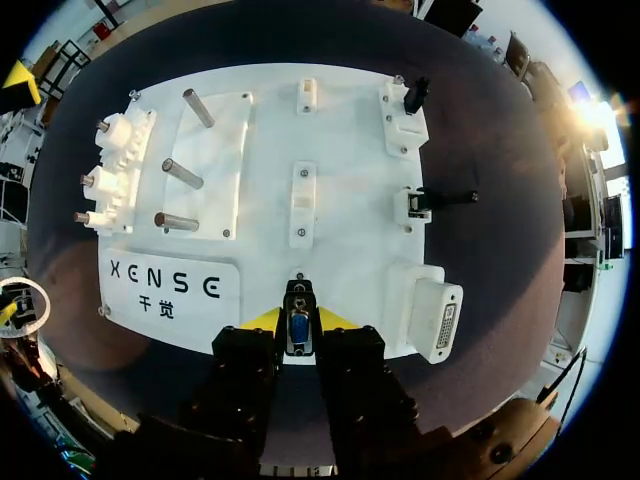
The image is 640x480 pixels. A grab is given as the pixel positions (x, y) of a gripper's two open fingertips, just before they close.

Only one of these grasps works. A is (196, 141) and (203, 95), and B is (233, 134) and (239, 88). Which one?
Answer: A

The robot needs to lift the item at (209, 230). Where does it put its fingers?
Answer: [[183, 194], [191, 163]]

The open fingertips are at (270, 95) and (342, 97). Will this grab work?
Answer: Yes

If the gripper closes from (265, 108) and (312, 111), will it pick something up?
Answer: No

